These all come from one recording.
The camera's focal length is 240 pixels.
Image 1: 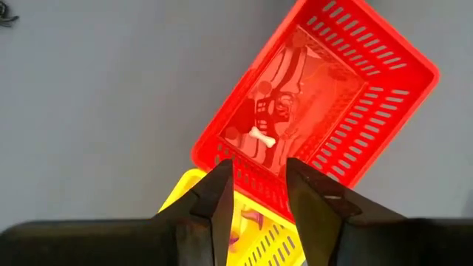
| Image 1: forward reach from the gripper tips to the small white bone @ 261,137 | 10.6 centimetres |
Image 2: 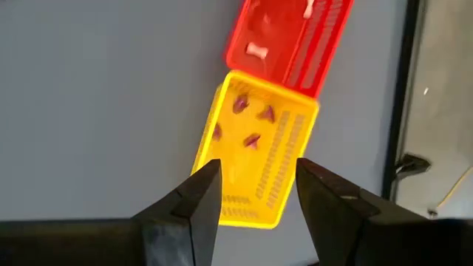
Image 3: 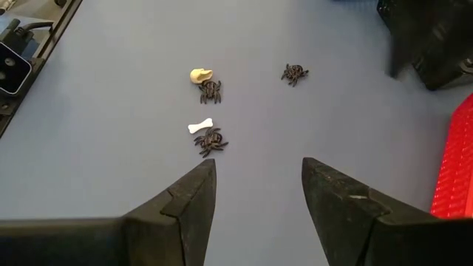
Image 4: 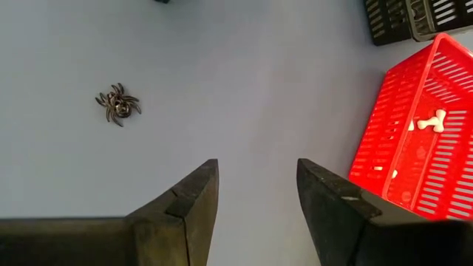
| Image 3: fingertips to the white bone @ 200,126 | 14.6 centimetres |
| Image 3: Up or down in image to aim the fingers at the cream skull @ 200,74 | up |
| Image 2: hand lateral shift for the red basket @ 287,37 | right by 5.3 centimetres |
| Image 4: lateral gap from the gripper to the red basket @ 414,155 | right by 18.0 centimetres |
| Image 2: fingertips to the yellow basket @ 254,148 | 19.9 centimetres |
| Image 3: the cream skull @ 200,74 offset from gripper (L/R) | left by 4.9 centimetres |
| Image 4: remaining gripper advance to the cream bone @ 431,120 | 15.0 centimetres |
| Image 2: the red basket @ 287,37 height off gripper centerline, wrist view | up by 6.1 centimetres |
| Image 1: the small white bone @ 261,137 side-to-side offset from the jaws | right by 1.3 centimetres |
